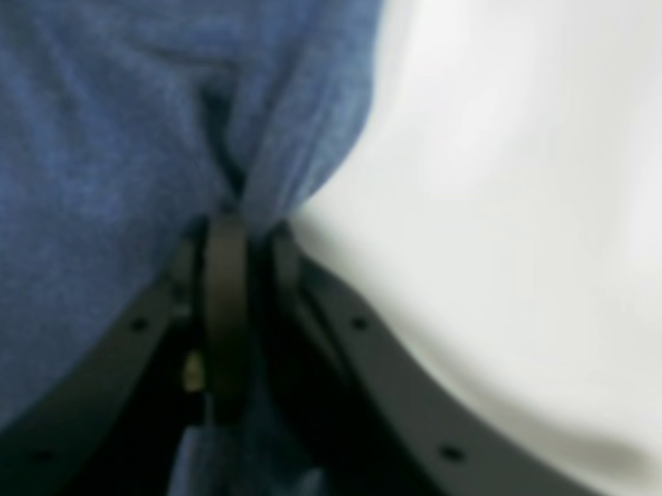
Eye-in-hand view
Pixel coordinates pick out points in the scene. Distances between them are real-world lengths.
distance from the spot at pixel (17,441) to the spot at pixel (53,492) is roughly 11 mm
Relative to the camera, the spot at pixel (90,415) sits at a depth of 60 mm.
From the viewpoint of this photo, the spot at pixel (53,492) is 47 mm away.
